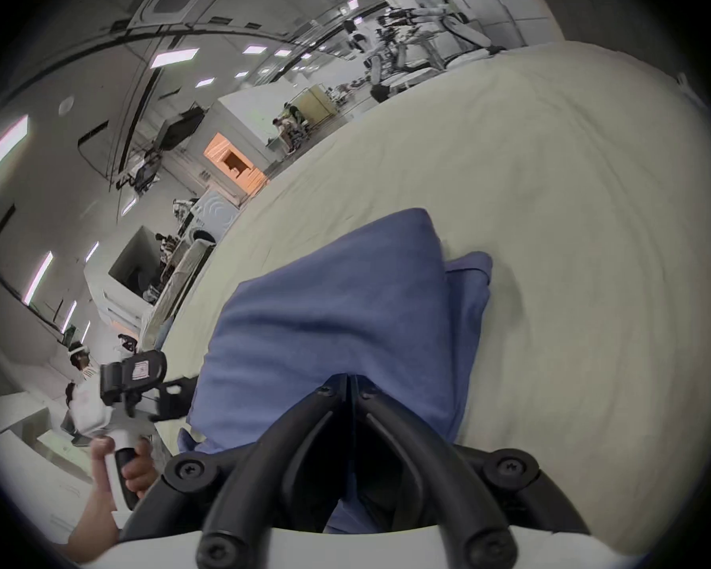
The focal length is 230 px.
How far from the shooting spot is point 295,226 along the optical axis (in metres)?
0.362

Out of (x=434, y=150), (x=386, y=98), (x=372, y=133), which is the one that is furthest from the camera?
(x=386, y=98)

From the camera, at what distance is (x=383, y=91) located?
2.602 m

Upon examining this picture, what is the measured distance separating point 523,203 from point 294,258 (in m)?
0.259

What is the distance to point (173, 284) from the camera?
4.788 ft

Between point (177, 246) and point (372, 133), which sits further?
point (177, 246)

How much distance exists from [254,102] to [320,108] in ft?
7.732

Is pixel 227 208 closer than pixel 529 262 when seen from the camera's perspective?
No

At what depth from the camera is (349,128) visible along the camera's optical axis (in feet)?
2.159

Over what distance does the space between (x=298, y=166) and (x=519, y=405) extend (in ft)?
2.961

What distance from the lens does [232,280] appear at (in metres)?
0.431

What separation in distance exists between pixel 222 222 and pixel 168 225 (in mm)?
5187

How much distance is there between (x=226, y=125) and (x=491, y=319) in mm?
8187

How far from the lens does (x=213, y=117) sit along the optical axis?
190.92 inches

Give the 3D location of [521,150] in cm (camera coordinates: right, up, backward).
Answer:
(15.5, 12.3, -14.8)

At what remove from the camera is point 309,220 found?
335 millimetres

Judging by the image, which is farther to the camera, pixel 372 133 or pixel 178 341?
pixel 178 341

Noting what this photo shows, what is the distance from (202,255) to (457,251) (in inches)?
87.94

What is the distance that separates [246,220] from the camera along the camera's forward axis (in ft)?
2.575

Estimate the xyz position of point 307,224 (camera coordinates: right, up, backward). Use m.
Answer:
(-0.072, 0.091, -0.329)

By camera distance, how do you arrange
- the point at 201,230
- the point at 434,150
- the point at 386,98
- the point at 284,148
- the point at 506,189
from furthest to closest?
the point at 284,148 → the point at 386,98 → the point at 201,230 → the point at 434,150 → the point at 506,189

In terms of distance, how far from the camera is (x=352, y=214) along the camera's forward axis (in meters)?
0.259

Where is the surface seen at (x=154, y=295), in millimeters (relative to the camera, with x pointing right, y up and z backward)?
(-5412, -324, -4488)
